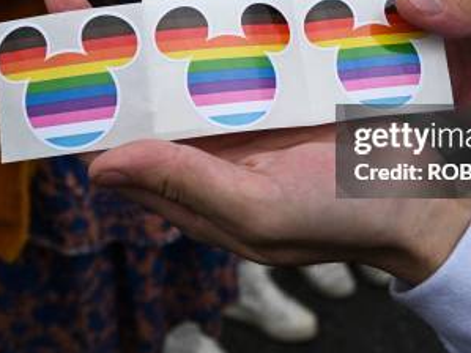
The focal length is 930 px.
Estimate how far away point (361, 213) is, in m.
0.953
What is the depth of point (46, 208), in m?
1.303
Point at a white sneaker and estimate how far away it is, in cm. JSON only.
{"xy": [270, 308], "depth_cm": 188.5}
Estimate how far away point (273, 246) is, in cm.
94.3
